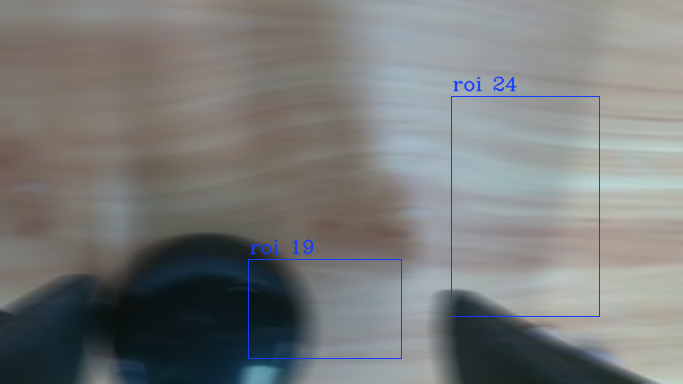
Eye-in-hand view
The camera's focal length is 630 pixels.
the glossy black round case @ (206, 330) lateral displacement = Left by 13 millimeters
